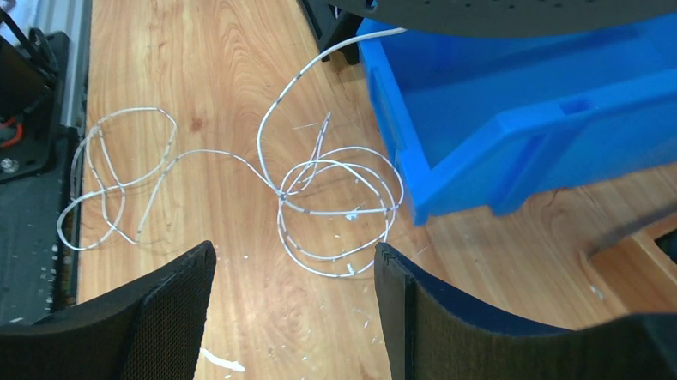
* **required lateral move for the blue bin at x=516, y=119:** Right
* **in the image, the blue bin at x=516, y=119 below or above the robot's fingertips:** Above
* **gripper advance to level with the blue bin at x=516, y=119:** 0.05 meters
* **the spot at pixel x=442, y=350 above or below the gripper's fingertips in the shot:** Below
